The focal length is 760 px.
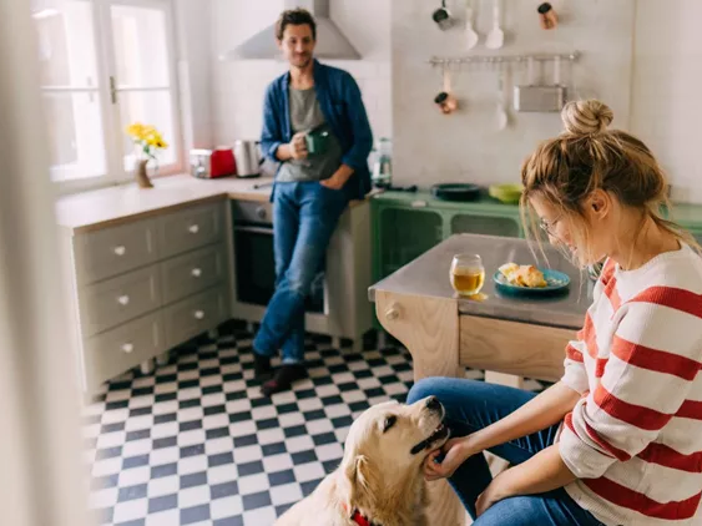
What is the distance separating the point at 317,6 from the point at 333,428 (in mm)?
2420

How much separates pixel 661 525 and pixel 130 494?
6.54 ft

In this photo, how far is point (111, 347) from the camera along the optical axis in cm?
355

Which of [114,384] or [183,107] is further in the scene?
[183,107]

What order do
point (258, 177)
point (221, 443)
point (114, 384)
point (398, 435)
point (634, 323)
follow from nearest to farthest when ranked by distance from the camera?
point (634, 323) < point (398, 435) < point (221, 443) < point (114, 384) < point (258, 177)

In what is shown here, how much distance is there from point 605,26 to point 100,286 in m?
2.71

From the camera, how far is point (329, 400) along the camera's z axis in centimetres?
348

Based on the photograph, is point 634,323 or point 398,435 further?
point 398,435

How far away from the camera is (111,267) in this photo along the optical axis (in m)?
3.50

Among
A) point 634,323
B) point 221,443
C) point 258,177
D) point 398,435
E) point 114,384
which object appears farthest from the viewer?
point 258,177

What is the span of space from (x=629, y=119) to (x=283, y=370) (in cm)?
214

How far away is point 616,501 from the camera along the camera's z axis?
136 cm

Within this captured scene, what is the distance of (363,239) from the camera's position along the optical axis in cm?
400

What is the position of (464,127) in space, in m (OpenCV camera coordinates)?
(0.63, -0.75, 4.16)

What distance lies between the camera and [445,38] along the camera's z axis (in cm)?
405

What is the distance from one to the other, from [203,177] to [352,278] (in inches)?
51.0

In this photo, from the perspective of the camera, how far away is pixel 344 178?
368cm

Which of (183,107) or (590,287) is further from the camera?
(183,107)

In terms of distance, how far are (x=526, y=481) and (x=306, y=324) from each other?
2735 mm

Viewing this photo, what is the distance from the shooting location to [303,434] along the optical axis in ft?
10.4

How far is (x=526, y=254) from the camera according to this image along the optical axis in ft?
7.34

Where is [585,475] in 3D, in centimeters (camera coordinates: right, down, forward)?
(42, 38, 134)

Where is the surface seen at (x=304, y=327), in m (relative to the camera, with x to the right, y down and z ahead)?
(-0.24, 0.33, 3.92)
